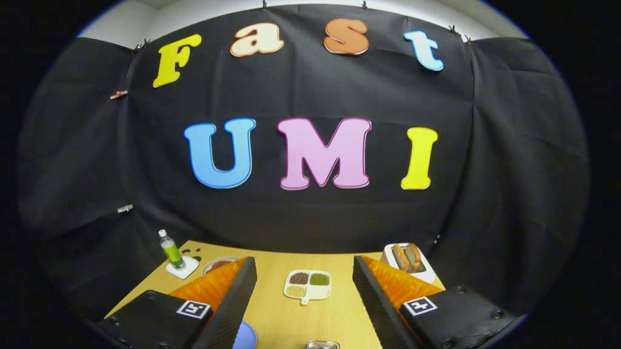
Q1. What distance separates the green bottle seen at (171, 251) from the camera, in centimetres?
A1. 58.5 cm.

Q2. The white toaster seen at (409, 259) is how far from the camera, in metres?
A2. 0.443 m.

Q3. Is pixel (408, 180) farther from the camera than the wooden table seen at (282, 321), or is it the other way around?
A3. Pixel (408, 180).

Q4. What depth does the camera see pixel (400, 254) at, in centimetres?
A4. 47.0 cm.

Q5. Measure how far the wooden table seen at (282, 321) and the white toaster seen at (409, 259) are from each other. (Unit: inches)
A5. 16.2 in.

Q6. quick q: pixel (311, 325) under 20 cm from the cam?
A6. No.

